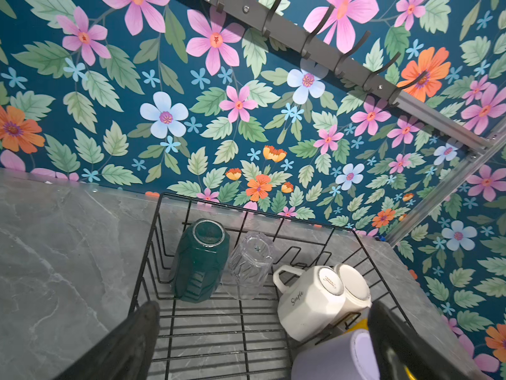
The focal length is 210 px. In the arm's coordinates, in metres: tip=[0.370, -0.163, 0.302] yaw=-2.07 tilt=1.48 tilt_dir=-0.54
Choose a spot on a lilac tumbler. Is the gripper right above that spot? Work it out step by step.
Lilac tumbler: at (343, 358)
Going straight down, the gripper lands: below the image
Offset right in the image ≈ 0.166 m
Offset up in the image ≈ 0.061 m
Image right, in the arm's axes = (cos(yaw), sin(yaw)) = (cos(-2.07), sin(-2.07)) = (-0.479, -0.878)
Image up, in the arm's axes = (-sin(yaw), cos(yaw)) = (0.878, -0.479)
Move = offset right * image right + offset up * image up = 0.166 * (-0.479, -0.878) + 0.061 * (0.878, -0.479) = (-0.026, -0.175) m
Target = tip + move = (0.370, -0.163) + (-0.026, -0.175) = (0.344, -0.338) m
Length of the move = sqrt((-0.026)^2 + (-0.175)^2) = 0.177 m
Lined up (within 0.02 m)? 0.177 >= 0.02, so no
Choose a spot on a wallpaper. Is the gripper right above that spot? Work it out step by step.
Wallpaper: at (149, 97)
Going straight down, the gripper lands: below the image
Offset right in the image ≈ -0.204 m
Offset up in the image ≈ 0.381 m
Image right, in the arm's axes = (cos(yaw), sin(yaw)) = (cos(-2.07), sin(-2.07)) = (-0.479, -0.878)
Image up, in the arm's axes = (-sin(yaw), cos(yaw)) = (0.878, -0.479)
Move = offset right * image right + offset up * image up = -0.204 * (-0.479, -0.878) + 0.381 * (0.878, -0.479) = (0.432, -0.003) m
Target = tip + move = (0.370, -0.163) + (0.432, -0.003) = (0.802, -0.166) m
Length of the move = sqrt(0.432^2 + (-0.003)^2) = 0.432 m
Lined up (within 0.02 m)? 0.432 >= 0.02, so no
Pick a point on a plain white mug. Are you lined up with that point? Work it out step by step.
Plain white mug: at (311, 301)
Going straight down, the gripper lands: below the image
Offset right in the image ≈ 0.152 m
Offset up in the image ≈ 0.137 m
Image right, in the arm's axes = (cos(yaw), sin(yaw)) = (cos(-2.07), sin(-2.07)) = (-0.479, -0.878)
Image up, in the arm's axes = (-sin(yaw), cos(yaw)) = (0.878, -0.479)
Move = offset right * image right + offset up * image up = 0.152 * (-0.479, -0.878) + 0.137 * (0.878, -0.479) = (0.047, -0.199) m
Target = tip + move = (0.370, -0.163) + (0.047, -0.199) = (0.417, -0.362) m
Length of the move = sqrt(0.047^2 + (-0.199)^2) = 0.204 m
Lined up (within 0.02 m)? 0.204 >= 0.02, so no
